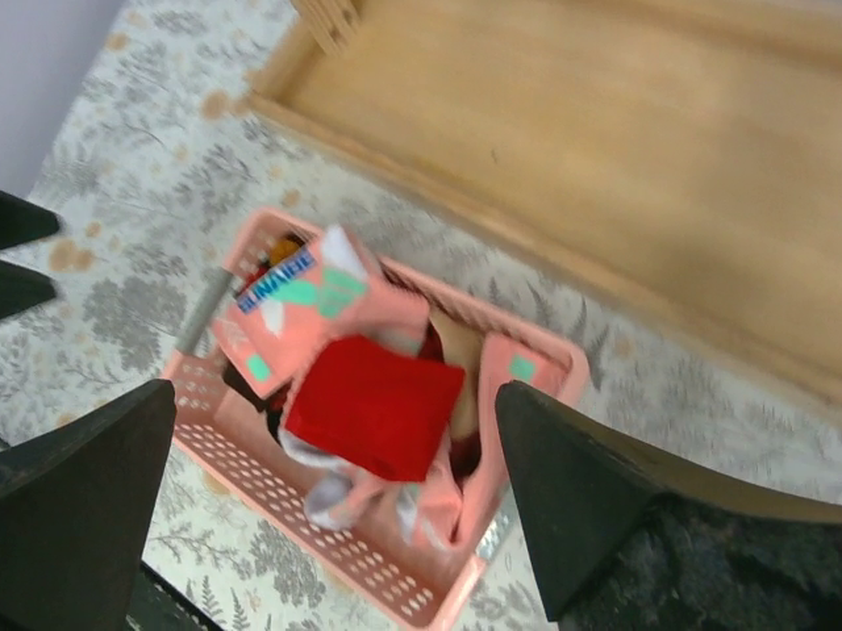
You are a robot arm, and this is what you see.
[request] Checking alignment with the basket at (416, 581): does the arm go left or right?
[reply] Right
[request] In gripper-forward terms, how far away is the basket at (416, 581) from the tips?
[reply] 1.6 inches
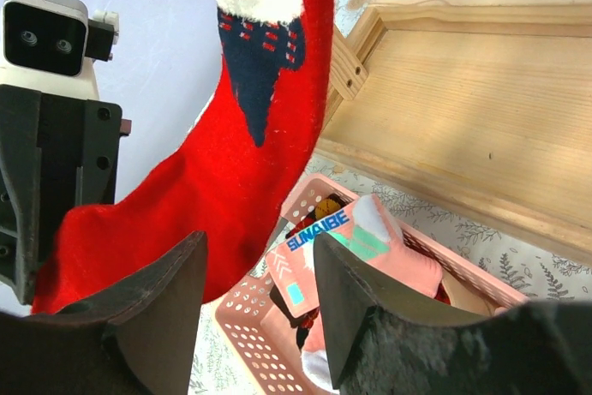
[request] Checking alignment with the red sock at (214, 191): does the arm go left or right?
[reply] Left
[request] In gripper-forward terms, how far away is the red sock at (214, 191) from the tips?
[reply] 1.2 inches
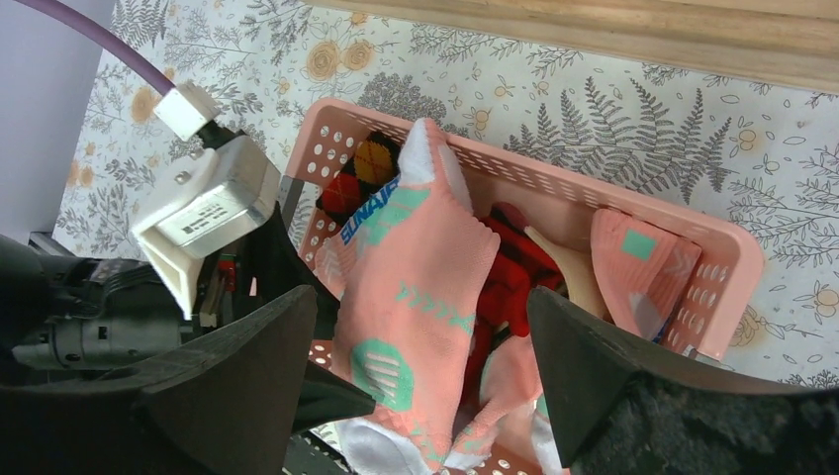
[request] Checking alignment with the pale pink sock at (511, 383): does the arm go left or right?
[reply] Right
[request] In gripper-forward terms, how far away is the pale pink sock at (511, 383) from the tips?
[reply] 0.8 inches
